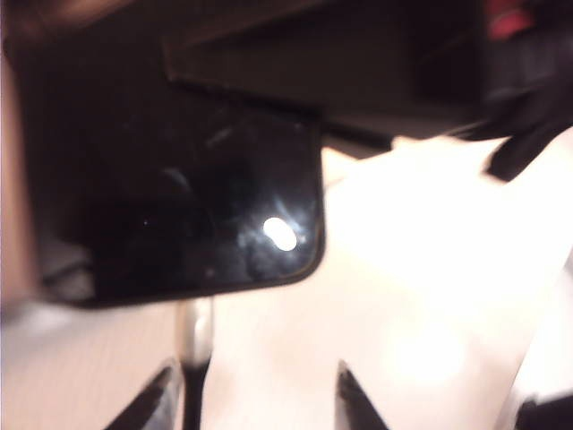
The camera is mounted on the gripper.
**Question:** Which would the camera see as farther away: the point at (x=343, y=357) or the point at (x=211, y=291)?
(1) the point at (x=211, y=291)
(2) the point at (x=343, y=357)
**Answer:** 2

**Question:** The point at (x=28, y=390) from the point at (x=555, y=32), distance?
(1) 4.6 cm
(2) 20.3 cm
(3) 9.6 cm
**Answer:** 2

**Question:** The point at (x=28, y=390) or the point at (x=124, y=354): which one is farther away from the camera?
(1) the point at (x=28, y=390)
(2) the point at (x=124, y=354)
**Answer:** 2

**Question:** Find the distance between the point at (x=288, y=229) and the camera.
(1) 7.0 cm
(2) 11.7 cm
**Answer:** 2

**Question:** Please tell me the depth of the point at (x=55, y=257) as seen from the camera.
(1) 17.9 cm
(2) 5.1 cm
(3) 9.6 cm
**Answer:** 3

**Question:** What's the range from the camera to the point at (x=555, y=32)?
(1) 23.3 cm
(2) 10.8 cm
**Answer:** 2

